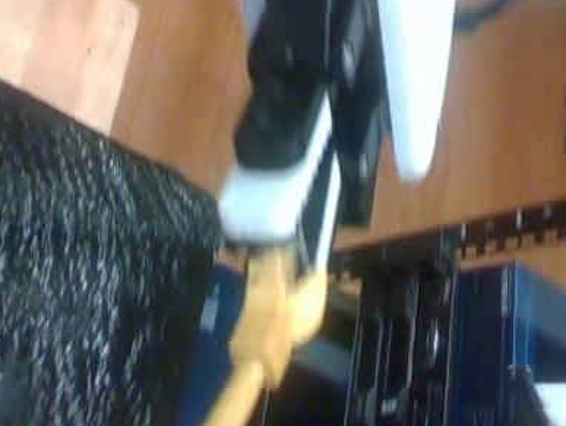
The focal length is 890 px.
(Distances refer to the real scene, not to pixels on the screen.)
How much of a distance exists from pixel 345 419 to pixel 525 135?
224.6cm

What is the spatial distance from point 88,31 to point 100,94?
0.185ft

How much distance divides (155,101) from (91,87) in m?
1.069

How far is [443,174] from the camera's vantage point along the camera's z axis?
2.401 meters

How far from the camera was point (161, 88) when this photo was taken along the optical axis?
1.856 meters

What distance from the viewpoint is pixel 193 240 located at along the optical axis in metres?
0.683

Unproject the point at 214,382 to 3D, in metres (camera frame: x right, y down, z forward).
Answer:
(-0.052, 0.129, 0.683)

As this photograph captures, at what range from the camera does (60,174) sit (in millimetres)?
608

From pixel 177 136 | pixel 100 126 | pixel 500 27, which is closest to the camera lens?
pixel 100 126

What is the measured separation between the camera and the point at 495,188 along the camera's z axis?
257.3 cm

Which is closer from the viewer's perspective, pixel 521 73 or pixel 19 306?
pixel 19 306

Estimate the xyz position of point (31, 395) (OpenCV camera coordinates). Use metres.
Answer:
(-0.160, 0.116, 0.574)

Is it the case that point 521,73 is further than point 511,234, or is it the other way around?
point 521,73

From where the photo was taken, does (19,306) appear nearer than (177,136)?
Yes

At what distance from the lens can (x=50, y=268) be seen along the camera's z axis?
1.951 ft

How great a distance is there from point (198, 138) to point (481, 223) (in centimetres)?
132.2

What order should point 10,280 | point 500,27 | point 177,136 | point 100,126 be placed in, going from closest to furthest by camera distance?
1. point 10,280
2. point 100,126
3. point 177,136
4. point 500,27

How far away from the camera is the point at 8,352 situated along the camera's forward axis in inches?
22.33

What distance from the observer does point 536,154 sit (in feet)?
9.073

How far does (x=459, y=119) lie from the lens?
2508mm

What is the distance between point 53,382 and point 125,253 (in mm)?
102

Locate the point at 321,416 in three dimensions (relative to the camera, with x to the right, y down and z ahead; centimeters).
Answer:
(3.2, 16.9, 75.2)

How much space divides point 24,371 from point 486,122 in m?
2.193
